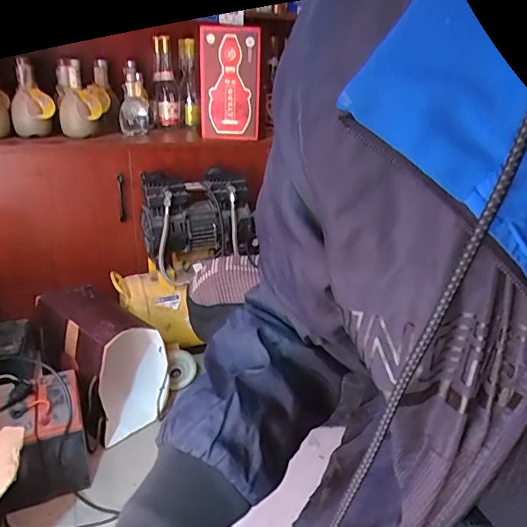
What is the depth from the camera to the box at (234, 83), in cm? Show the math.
Edge pixels: (229, 26), (229, 139)
True size across the line of sight ≈ 30.0 cm
Size in pixels = 139 - 26 = 113 px
Focal length ≈ 480 px
Distance = focal length × true size / size in pixels = 480 × 30.0 / 113 = 127.4 cm
